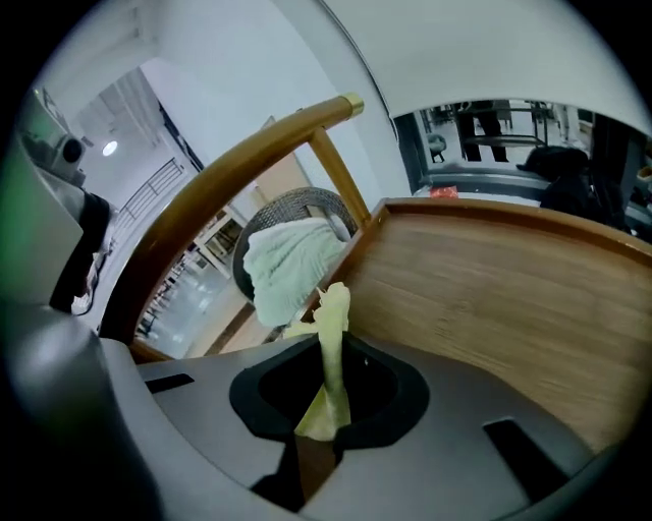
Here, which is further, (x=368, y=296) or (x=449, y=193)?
(x=449, y=193)

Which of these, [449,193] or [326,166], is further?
[449,193]

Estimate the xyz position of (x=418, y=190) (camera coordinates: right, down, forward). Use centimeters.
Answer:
(39.8, -31.7, 63.4)

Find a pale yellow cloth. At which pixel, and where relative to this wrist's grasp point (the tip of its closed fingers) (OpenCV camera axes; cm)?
(332, 326), offset (0.7, -0.6, -0.3)

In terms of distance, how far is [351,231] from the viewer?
53.7cm

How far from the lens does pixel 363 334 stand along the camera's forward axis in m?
0.105

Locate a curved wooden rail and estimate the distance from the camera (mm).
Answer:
[235, 173], 80 mm

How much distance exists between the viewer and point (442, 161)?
3.254ft

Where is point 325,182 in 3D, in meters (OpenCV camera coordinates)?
(-0.032, -0.333, 0.636)

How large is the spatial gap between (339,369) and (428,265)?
0.337ft

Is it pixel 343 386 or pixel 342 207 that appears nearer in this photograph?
pixel 343 386

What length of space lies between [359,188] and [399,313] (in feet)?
1.754

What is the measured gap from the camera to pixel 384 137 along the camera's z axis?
0.458m

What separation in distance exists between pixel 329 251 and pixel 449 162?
100.5cm

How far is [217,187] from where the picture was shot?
7.5 centimetres

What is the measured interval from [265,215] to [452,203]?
72.4 cm

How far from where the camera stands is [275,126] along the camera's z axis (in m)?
0.091

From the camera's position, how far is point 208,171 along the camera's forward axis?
7.2cm

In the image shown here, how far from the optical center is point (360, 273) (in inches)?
5.60
